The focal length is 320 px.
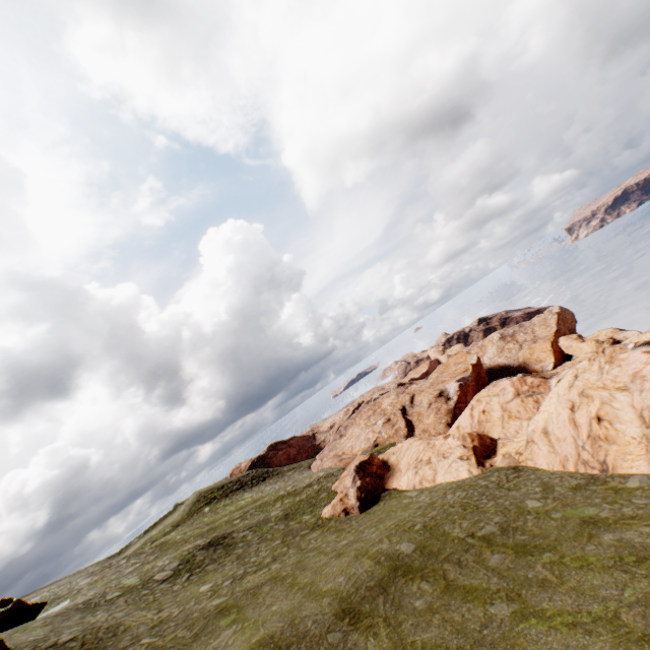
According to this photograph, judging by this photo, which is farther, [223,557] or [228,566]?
[223,557]

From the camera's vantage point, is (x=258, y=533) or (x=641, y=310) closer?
(x=258, y=533)

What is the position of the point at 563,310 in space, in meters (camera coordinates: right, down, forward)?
(51.48, -3.18, 70.25)

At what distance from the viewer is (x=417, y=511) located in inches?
845

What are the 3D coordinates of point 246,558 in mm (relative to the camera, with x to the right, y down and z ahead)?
(-6202, 18367, 25609)

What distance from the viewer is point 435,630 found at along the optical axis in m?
11.1

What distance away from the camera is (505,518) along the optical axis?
16656mm

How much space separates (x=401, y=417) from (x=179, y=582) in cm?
3949

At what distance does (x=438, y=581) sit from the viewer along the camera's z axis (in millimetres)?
13586

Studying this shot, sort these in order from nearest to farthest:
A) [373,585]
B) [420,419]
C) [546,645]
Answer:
[546,645] → [373,585] → [420,419]

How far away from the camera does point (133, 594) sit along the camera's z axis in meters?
23.0

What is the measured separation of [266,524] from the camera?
106 ft

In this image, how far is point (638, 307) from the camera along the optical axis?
6494 centimetres

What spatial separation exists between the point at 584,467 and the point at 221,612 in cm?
2198

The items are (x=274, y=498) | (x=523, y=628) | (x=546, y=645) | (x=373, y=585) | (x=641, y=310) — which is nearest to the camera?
(x=546, y=645)

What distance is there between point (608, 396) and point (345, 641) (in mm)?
18651

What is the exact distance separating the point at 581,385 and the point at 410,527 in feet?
45.6

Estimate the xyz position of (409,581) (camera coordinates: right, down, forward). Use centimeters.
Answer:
(369, 1117, 1416)

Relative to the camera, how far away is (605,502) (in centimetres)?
1518

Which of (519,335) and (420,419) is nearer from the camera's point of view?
(420,419)

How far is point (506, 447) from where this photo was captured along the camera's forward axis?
86.0ft

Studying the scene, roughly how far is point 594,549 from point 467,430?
22.5 meters

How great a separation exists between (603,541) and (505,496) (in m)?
6.81
